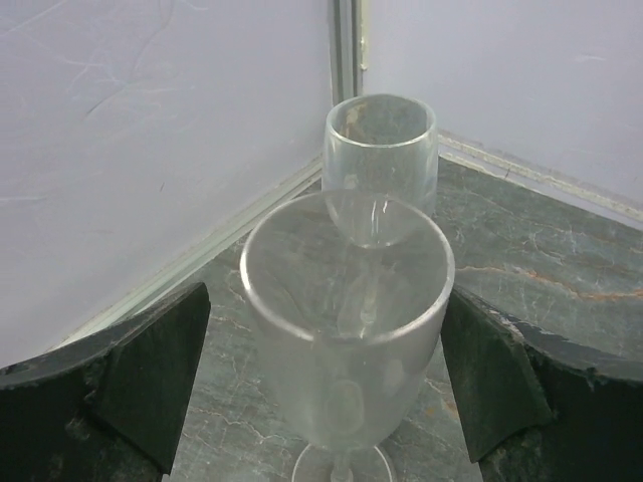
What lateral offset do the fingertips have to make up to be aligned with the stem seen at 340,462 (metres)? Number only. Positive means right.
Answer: +0.010
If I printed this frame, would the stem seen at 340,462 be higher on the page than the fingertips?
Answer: no
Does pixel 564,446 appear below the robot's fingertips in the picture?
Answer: yes
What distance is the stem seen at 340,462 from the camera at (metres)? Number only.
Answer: 0.249
